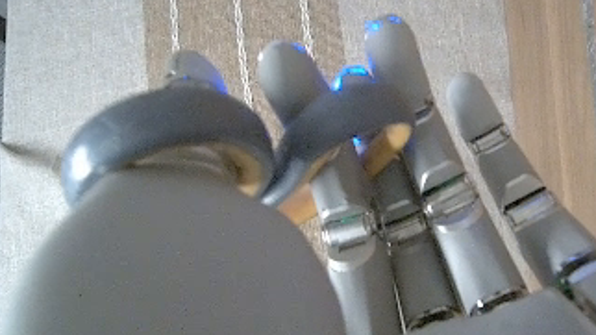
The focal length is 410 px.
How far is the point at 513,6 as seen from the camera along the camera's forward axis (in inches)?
21.44

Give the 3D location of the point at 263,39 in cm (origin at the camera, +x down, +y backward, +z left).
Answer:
(-18.2, -69.9, 4.6)

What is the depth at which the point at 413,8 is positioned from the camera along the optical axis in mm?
638

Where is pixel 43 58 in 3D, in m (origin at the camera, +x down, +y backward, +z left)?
(-0.159, -0.802, 0.408)

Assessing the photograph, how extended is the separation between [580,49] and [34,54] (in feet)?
2.707

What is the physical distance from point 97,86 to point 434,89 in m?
0.544

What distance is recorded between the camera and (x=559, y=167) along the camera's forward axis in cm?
39.5

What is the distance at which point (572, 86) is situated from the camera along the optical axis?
353 mm

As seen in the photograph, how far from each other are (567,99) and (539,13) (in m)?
0.122

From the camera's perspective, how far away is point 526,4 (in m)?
0.489

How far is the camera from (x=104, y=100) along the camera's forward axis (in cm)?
75.5

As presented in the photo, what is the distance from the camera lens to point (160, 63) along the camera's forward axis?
0.742 m

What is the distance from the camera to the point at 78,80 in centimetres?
77.5

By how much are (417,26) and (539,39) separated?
219mm

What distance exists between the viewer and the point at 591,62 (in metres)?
0.316

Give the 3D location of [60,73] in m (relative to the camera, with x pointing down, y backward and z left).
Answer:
(-0.136, -0.788, 0.378)
